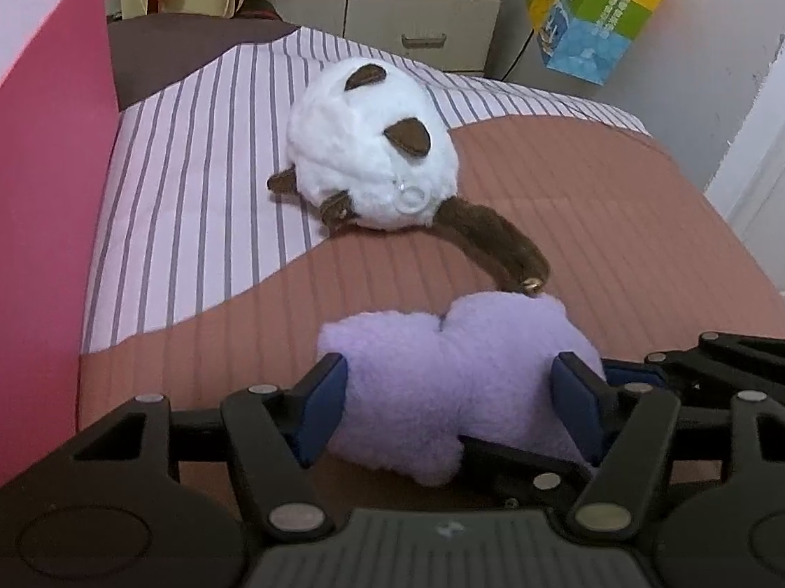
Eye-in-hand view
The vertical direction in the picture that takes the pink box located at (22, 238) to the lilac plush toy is down.
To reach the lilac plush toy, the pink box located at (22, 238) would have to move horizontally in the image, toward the right.
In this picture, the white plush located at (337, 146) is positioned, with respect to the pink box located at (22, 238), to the right.
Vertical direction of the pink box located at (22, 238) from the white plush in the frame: down
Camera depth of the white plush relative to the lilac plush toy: farther.
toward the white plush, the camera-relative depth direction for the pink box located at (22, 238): farther
